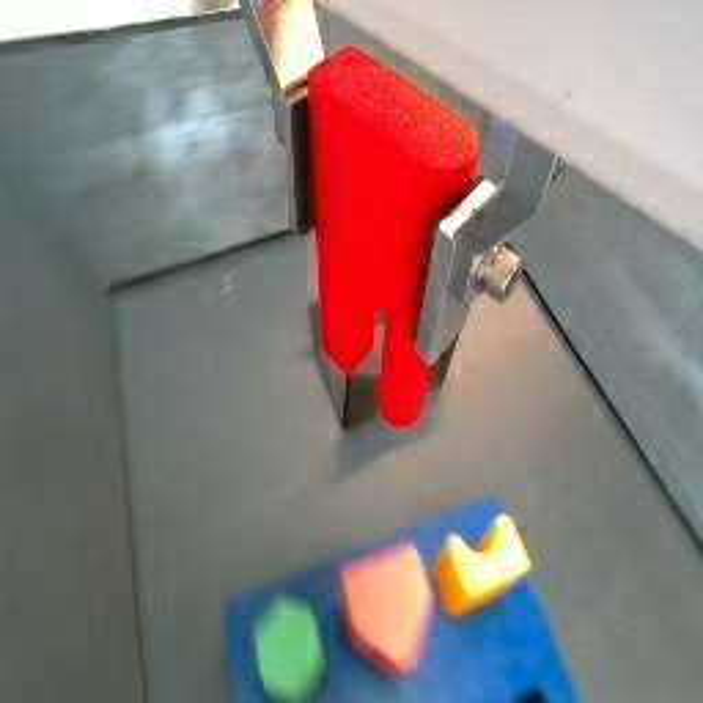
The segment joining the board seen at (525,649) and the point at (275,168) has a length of 0.46 meters.
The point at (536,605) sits 0.32 meters from the camera.
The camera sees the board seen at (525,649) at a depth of 0.31 meters.
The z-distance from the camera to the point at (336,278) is 0.16 meters.
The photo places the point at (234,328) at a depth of 0.49 meters.
